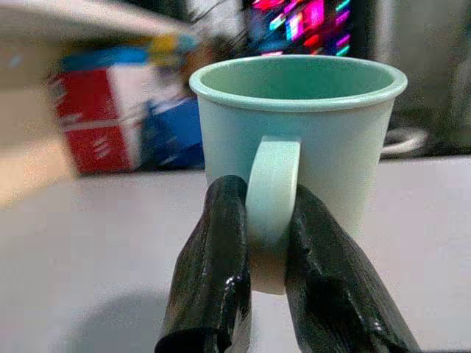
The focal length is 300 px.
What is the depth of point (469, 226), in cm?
29.3
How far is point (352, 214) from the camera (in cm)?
12.3
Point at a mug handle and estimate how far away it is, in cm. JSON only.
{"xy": [270, 198], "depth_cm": 7.4}
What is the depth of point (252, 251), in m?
0.073
